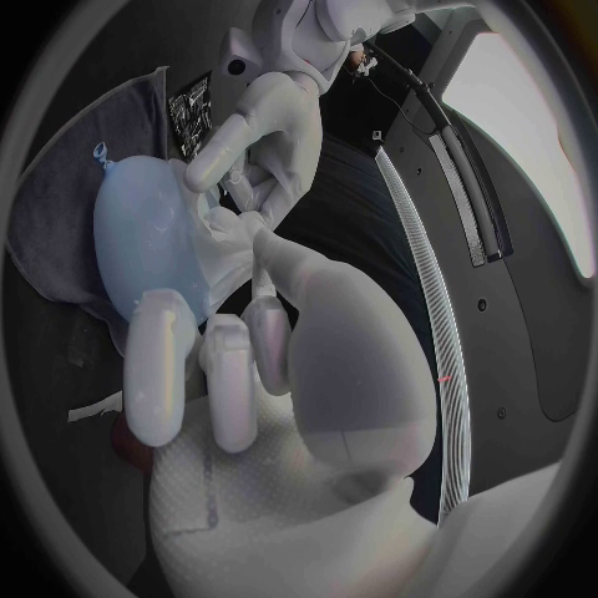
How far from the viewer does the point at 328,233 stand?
1149 millimetres

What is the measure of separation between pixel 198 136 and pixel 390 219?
1.79 m

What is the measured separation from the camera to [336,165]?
1576 millimetres

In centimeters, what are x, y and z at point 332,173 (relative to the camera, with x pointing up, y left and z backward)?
(99.6, -37.8, -146.6)

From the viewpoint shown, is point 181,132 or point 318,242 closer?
point 181,132

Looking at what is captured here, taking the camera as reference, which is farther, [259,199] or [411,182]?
[411,182]

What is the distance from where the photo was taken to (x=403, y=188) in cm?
165.7

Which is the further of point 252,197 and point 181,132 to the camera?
point 181,132

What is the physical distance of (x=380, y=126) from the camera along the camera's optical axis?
200.3cm

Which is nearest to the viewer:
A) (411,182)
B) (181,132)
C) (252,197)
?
(252,197)

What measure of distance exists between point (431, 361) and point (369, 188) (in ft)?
5.01

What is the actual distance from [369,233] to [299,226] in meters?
0.65

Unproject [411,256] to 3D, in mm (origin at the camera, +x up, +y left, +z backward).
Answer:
(344, -1185, -1421)

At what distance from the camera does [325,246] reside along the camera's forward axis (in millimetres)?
1101

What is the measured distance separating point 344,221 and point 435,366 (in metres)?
1.23

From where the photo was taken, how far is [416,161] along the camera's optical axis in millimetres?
1505

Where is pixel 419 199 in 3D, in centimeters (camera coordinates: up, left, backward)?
(90.2, -142.7, -146.7)

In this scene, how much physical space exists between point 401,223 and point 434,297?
2.567 feet

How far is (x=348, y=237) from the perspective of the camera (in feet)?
3.94

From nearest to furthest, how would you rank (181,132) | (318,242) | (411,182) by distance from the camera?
(181,132)
(318,242)
(411,182)

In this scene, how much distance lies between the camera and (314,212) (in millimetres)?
1180

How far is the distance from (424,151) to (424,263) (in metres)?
1.26

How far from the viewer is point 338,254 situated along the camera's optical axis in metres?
1.11
